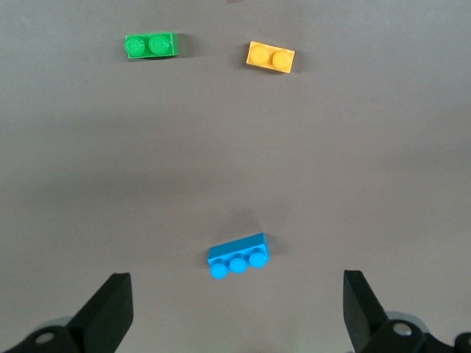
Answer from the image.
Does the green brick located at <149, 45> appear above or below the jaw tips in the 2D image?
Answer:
Above.
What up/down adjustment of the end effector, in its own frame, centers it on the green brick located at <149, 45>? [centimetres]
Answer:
Up by 16.3 cm.
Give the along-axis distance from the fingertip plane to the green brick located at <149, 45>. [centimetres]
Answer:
About 31.7 cm.
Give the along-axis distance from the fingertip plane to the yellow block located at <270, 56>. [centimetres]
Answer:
About 34.3 cm.
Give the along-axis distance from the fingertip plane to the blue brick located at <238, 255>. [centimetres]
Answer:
About 38.8 cm.
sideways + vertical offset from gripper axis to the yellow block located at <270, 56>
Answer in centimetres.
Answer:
Right by 2.2 cm, up by 15.2 cm.
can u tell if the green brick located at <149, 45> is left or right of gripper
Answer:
Left.
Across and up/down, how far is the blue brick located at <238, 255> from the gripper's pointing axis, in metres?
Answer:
Left by 0.028 m, down by 0.150 m.
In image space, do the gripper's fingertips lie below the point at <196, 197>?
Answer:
Yes.
